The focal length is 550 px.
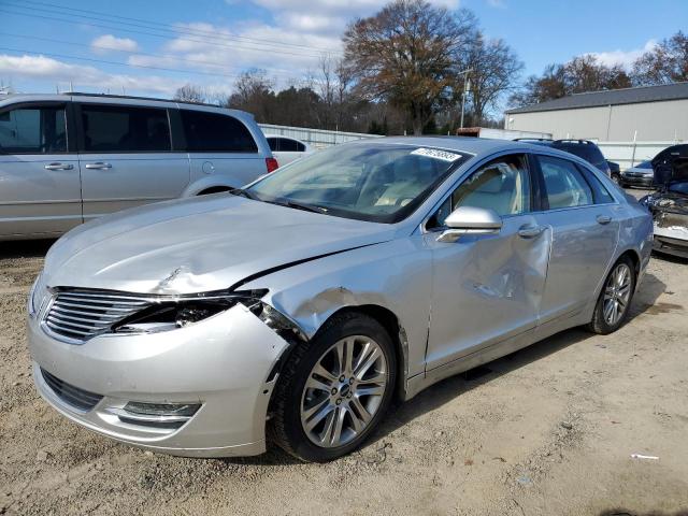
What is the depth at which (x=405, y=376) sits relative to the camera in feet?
9.66

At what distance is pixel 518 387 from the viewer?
369 cm

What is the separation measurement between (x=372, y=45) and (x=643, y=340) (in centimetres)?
4971

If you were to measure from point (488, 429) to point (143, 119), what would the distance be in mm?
5310

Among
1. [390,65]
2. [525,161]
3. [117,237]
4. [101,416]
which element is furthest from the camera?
[390,65]

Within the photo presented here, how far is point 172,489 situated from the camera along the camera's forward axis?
2.46 metres

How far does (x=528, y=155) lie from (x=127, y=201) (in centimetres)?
450

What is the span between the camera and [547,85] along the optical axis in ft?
244

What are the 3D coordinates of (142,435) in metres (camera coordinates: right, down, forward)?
(-0.84, 0.74, 2.30)

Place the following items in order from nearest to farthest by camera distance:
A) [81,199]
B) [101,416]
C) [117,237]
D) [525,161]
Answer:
[101,416] < [117,237] < [525,161] < [81,199]

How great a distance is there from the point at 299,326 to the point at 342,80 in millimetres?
55319

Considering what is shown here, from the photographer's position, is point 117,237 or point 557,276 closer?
point 117,237

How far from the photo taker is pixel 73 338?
2363 mm

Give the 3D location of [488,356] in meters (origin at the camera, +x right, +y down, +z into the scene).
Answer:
(0.91, 0.62, 3.47)

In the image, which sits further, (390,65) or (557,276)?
(390,65)

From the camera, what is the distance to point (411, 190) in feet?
10.7

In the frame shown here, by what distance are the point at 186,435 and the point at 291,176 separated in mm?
2138

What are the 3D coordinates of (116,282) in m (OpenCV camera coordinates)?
(-0.97, 0.10, 2.36)

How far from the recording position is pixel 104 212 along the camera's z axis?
6312 mm

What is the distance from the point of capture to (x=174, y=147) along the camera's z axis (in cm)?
666

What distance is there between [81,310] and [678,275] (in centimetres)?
735

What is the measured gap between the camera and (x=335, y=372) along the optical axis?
2627mm

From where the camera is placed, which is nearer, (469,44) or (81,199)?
(81,199)
